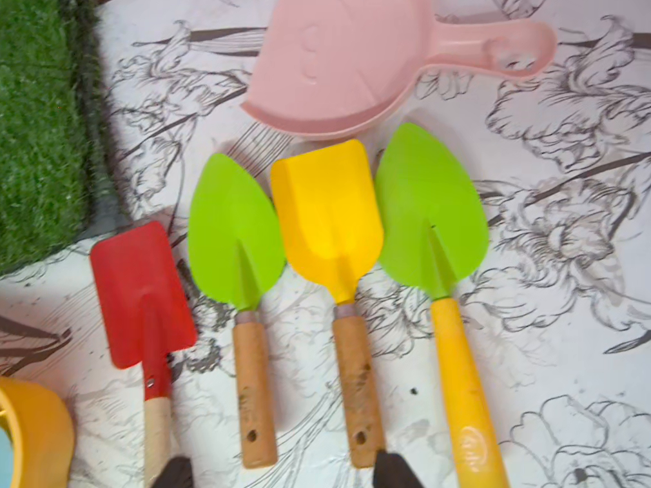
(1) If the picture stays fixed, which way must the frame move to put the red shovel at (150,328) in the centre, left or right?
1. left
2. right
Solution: 1
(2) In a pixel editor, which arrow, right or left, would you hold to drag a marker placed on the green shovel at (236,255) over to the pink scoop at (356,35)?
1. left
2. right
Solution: 2
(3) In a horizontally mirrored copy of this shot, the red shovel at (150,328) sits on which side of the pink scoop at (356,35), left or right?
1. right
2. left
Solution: 1
